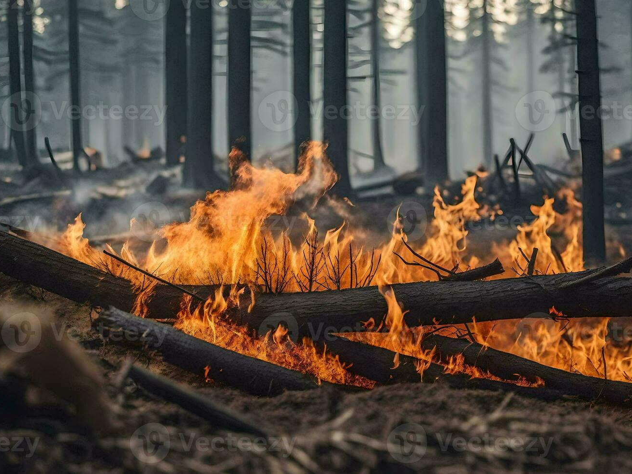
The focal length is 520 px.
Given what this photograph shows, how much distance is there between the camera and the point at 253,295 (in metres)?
5.49

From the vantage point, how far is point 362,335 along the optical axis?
228 inches

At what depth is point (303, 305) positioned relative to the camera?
17.8 feet

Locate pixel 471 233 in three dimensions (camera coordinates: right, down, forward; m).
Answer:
(3.56, -0.08, 11.90)

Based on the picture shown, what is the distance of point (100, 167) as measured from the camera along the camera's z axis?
18.8 m

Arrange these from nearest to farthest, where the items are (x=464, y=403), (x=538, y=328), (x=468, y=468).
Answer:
(x=468, y=468) → (x=464, y=403) → (x=538, y=328)

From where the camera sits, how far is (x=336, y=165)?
506 inches

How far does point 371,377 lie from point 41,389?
3.13 m

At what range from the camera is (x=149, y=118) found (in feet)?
113

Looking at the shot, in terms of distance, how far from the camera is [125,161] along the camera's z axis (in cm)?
2008

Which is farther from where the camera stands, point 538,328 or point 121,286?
point 538,328

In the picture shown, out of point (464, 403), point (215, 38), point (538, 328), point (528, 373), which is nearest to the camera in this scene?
point (464, 403)

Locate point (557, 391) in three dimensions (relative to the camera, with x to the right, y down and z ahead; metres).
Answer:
(2.37, 1.52, 5.11)

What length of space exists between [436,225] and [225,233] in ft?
21.6

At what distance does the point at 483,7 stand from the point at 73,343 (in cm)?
2617

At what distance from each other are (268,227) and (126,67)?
2613cm

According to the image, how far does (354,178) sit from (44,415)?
20140mm

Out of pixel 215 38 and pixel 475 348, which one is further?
pixel 215 38

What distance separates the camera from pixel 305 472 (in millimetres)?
2834

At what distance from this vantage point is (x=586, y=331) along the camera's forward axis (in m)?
7.58

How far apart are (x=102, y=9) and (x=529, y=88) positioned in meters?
27.2

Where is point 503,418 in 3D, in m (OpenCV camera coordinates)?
(1.26, 1.22, 3.48)

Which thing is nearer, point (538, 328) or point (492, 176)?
point (538, 328)
